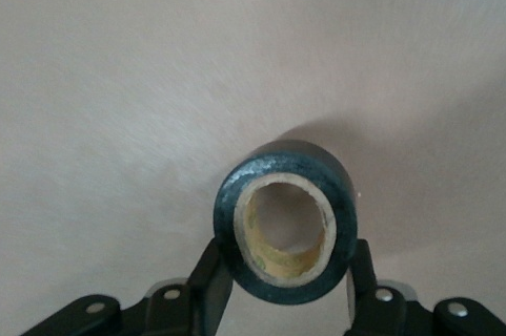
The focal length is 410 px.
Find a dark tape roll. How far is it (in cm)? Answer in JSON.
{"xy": [281, 277], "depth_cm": 14.1}
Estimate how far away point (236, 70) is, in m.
0.168
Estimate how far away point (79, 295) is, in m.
0.187
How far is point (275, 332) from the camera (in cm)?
18.4
